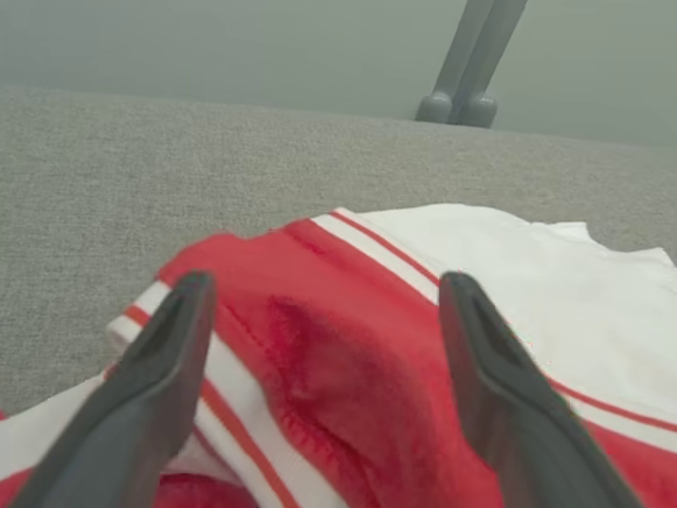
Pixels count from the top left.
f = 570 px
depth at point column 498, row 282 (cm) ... 20
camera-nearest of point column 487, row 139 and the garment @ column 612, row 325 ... garment @ column 612, row 325
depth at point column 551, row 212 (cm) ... 31
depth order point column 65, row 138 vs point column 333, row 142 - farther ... point column 333, row 142
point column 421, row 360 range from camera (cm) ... 12
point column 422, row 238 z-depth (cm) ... 19
